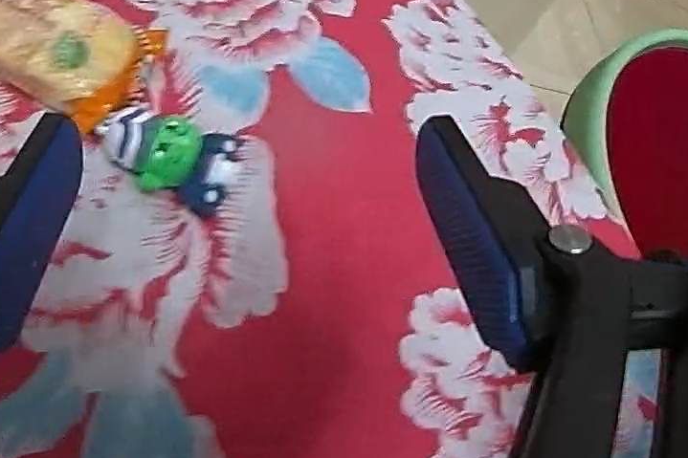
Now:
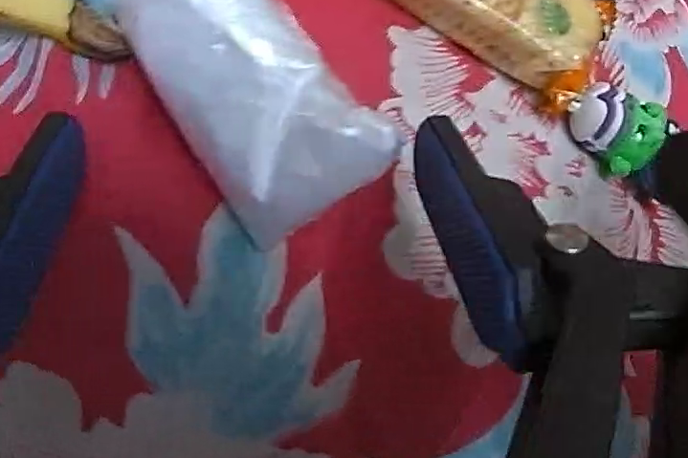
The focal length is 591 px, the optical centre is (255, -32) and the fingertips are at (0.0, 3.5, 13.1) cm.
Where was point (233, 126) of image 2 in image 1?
out of view
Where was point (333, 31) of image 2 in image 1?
out of view
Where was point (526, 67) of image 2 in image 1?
[54, 98]
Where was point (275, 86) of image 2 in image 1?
out of view
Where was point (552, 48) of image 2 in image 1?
[62, 80]
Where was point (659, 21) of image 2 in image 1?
[269, 41]
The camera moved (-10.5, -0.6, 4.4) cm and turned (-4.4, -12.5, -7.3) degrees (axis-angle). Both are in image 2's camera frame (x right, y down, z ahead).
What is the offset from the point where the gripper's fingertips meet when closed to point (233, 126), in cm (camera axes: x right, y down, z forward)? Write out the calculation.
In image 1: out of view, so can't triangulate
Depth by eye: about 11.3 cm
Right of the camera = (x - centre x) * depth / focal length = (233 - 255) * 11.3 / 591 = -0.4 cm
Down from the camera = (y - centre y) * depth / focal length = (126 - (-32)) * 11.3 / 591 = 3.0 cm
Offset = (right, down, depth) - fingertips = (-0.4, 3.0, 11.3) - (0.0, 3.5, 13.1) = (-0.4, -0.5, -1.8) cm
Between the fingers? yes
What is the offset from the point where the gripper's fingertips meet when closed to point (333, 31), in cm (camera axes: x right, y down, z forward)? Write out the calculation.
In image 1: out of view, so can't triangulate
Depth by eye: about 16.0 cm
Right of the camera = (x - centre x) * depth / focal length = (333 - 255) * 16.0 / 591 = 2.1 cm
Down from the camera = (y - centre y) * depth / focal length = (31 - (-32)) * 16.0 / 591 = 1.7 cm
Offset = (right, down, depth) - fingertips = (2.1, 1.7, 16.0) - (0.0, 3.5, 13.1) = (2.1, -1.8, 2.9) cm
Between the fingers? no
